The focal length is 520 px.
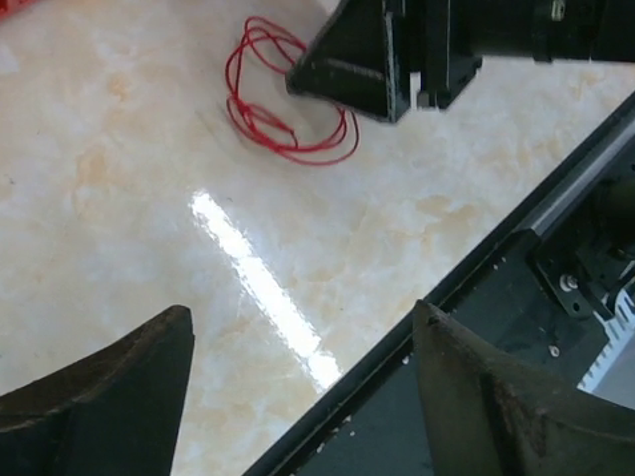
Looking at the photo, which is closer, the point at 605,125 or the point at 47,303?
the point at 47,303

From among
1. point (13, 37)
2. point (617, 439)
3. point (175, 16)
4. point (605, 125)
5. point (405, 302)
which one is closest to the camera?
point (617, 439)

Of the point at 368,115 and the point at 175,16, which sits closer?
the point at 368,115

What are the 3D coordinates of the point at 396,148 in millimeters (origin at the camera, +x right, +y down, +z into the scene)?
(52, -60, 353)

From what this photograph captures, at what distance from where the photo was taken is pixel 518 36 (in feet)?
0.73

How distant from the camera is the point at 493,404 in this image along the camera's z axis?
85 mm

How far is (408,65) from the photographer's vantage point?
0.26 meters

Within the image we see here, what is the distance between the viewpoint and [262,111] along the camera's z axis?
12.31 inches

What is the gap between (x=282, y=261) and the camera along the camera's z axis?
0.998ft

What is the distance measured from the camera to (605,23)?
20.6cm

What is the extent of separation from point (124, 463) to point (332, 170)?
0.836 feet

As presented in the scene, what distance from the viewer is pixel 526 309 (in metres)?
0.38

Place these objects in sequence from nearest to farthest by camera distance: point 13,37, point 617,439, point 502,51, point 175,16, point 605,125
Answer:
point 617,439 → point 502,51 → point 13,37 → point 175,16 → point 605,125

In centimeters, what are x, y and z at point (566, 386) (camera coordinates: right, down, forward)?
(4.3, 2.6, 9.0)

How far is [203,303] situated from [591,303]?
29.8 centimetres

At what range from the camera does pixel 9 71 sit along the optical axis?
252 millimetres

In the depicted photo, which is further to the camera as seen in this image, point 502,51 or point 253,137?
point 253,137

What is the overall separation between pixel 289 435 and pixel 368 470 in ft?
0.18

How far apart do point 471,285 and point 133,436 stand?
303 mm

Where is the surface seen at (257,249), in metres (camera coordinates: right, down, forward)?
(-0.035, 0.007, 0.298)

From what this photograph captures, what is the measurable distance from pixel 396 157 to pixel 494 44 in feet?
0.42

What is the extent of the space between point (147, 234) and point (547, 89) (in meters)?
0.34

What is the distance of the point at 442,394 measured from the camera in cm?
11.6
